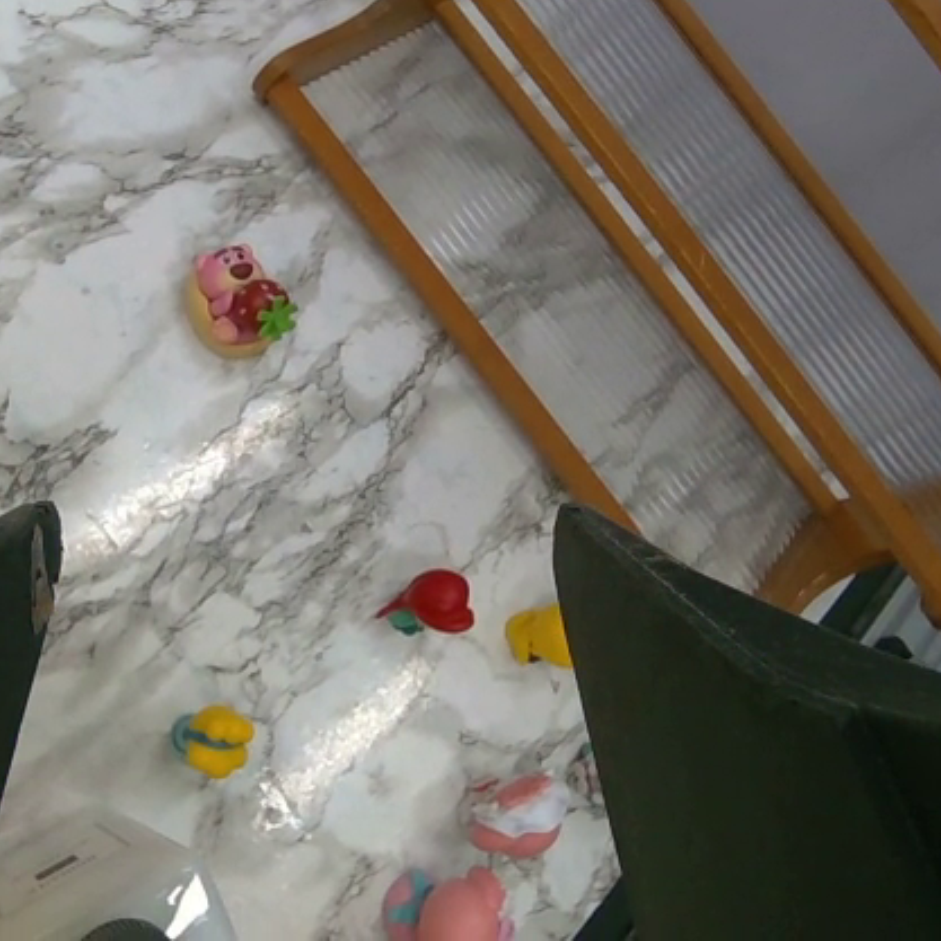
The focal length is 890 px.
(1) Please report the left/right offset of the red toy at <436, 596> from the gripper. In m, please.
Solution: 0.058 right
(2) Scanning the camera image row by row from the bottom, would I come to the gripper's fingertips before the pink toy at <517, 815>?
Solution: no
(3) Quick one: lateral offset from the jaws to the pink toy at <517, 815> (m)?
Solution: 0.096 right
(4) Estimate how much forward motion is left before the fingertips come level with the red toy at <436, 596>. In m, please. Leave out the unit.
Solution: 0.145
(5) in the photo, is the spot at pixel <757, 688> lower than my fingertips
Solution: yes
